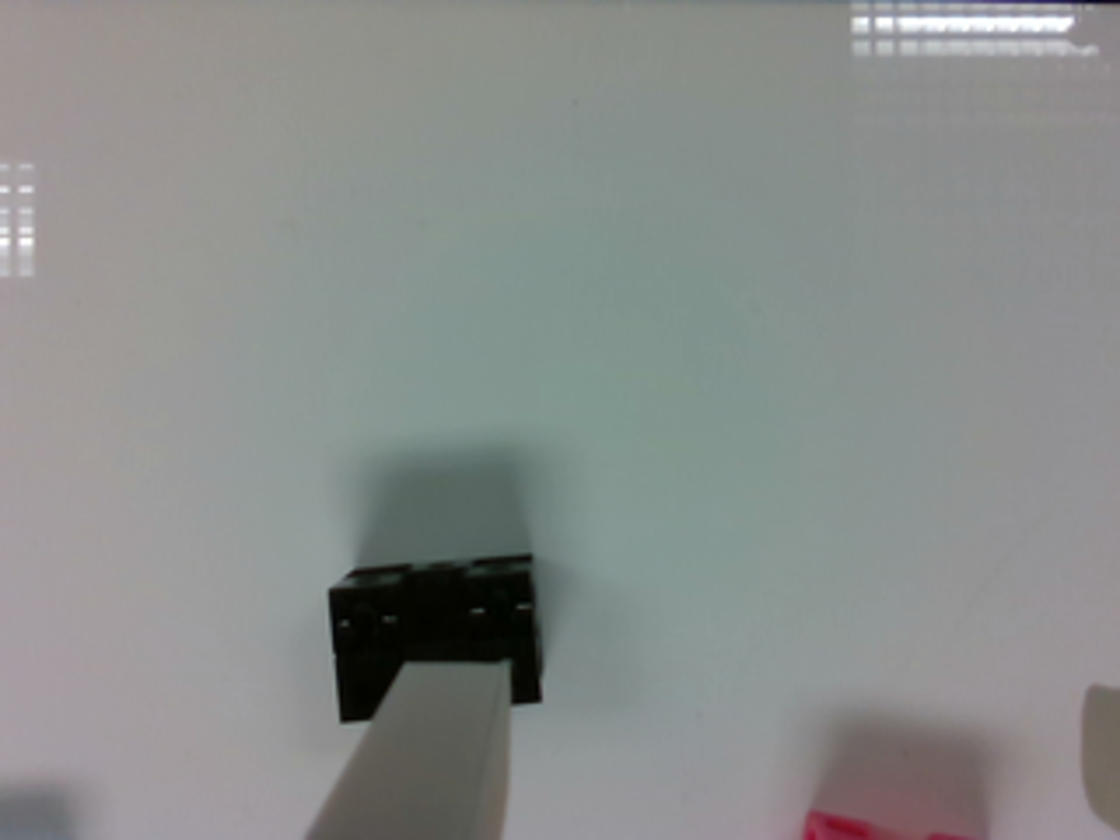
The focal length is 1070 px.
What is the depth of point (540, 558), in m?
0.342
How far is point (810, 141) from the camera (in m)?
0.340
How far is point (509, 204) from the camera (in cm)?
34.0
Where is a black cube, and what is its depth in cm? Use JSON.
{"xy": [428, 607], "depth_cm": 30.7}
